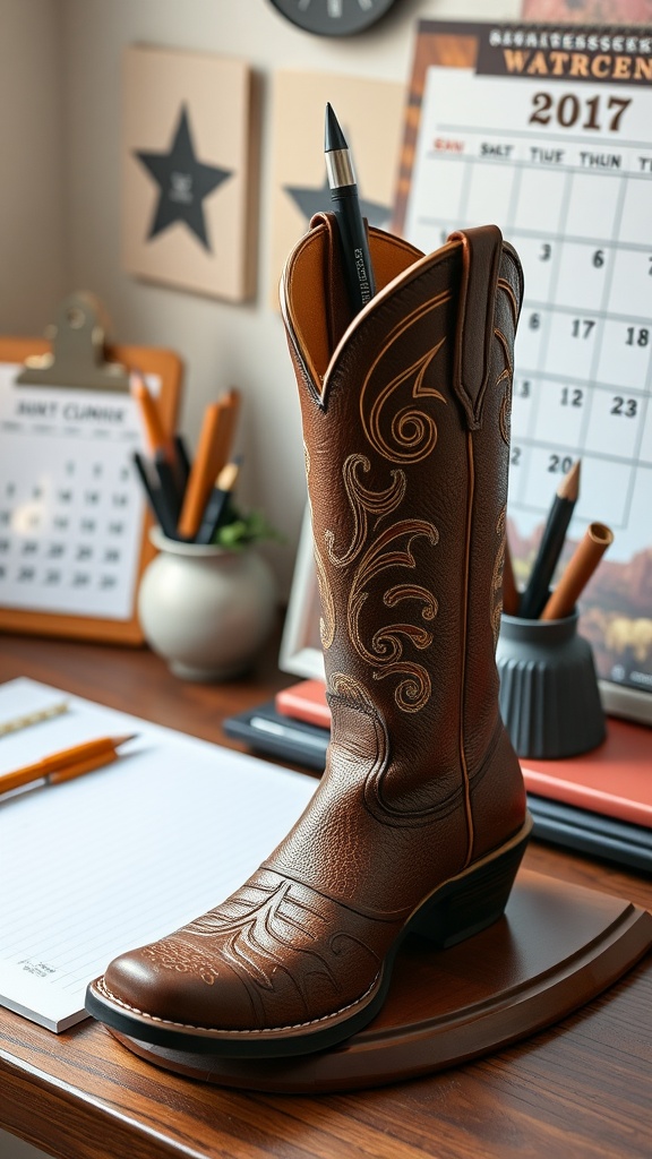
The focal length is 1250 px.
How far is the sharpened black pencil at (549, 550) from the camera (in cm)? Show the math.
Opposite edges: (579, 461), (527, 619)
Physical span across the line of sight ≈ 9.9 cm
Span in the image = √((579 - 527)² + (619 - 461)²) = 166 px
Depth = focal length × physical span / span in the image = 1250 × 9.9 / 166 = 74.5 cm
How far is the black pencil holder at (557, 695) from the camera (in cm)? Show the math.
Opposite edges: (550, 622), (550, 759)
Physical span across the line of sight ≈ 8.1 cm
Span in the image = 759 - 622 = 137 px
Depth = focal length × physical span / span in the image = 1250 × 8.1 / 137 = 73.9 cm
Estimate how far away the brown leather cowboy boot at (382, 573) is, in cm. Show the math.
Opposite edges: (498, 228), (270, 1056)
Physical span across the line of sight ≈ 36.5 cm
Span in the image = √((498 - 270)² + (1056 - 228)²) = 859 px
Depth = focal length × physical span / span in the image = 1250 × 36.5 / 859 = 53.1 cm
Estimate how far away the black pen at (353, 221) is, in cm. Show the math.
Opposite edges: (327, 102), (365, 306)
Physical span across the line of sight ≈ 9.0 cm
Span in the image = √((365 - 327)² + (306 - 102)²) = 208 px
Depth = focal length × physical span / span in the image = 1250 × 9.0 / 208 = 54.1 cm
